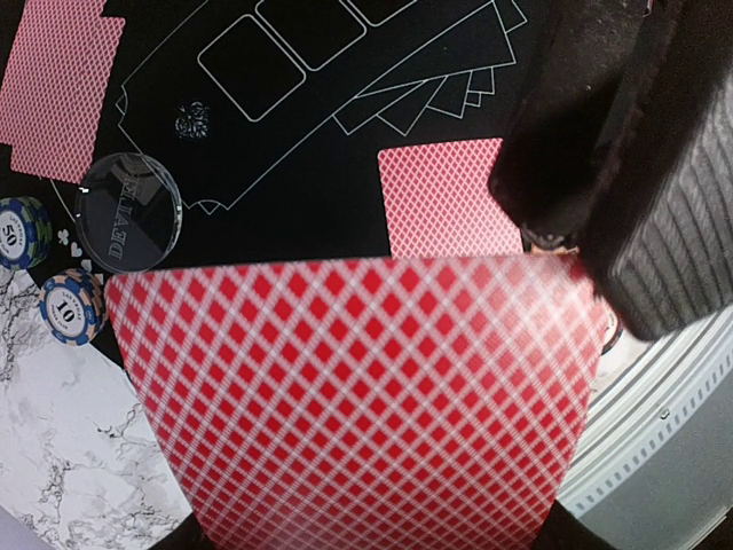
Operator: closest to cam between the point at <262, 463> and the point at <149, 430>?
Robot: point at <262, 463>
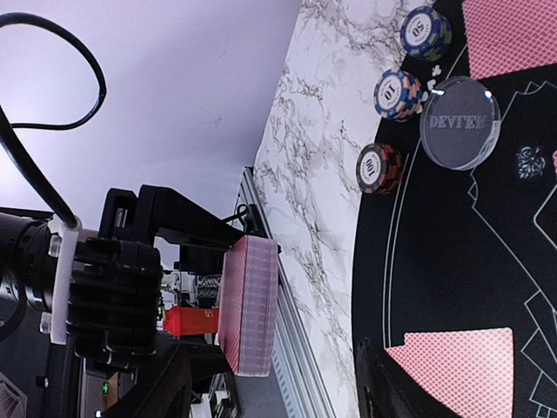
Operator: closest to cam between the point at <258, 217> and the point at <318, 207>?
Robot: point at <318, 207>
